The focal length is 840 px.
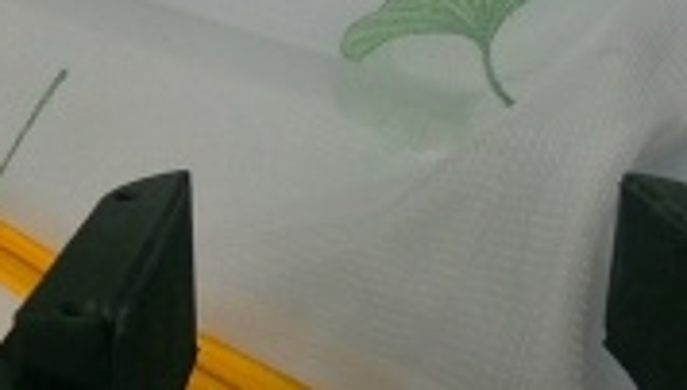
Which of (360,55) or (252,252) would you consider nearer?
(252,252)

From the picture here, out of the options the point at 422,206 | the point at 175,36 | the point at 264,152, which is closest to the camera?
the point at 422,206

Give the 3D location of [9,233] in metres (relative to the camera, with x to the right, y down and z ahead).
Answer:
(-0.067, 0.008, 0.167)

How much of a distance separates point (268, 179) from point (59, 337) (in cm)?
9.3

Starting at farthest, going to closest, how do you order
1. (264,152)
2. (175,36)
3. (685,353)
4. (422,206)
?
(175,36) → (264,152) → (422,206) → (685,353)

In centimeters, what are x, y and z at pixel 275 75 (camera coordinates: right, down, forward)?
(-1.4, -2.5, 17.5)

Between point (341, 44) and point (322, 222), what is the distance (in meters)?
0.045

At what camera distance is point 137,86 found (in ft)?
0.601

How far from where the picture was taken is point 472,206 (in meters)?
0.116

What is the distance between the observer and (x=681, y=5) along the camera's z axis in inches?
6.10

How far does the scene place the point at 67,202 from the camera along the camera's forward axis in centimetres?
16.8

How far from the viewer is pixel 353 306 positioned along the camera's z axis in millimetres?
134

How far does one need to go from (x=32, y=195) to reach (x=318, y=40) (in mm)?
68

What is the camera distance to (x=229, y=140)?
0.551 ft

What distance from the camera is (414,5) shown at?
178 mm

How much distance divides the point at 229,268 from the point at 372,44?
58 millimetres

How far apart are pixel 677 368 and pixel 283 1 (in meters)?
0.130

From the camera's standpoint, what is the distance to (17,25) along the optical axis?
0.199 m

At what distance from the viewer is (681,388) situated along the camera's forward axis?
8.4cm

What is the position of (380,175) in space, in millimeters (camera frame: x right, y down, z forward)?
(7, -4, 154)

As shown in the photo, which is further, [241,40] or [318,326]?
[241,40]

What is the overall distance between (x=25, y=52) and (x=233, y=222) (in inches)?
3.03
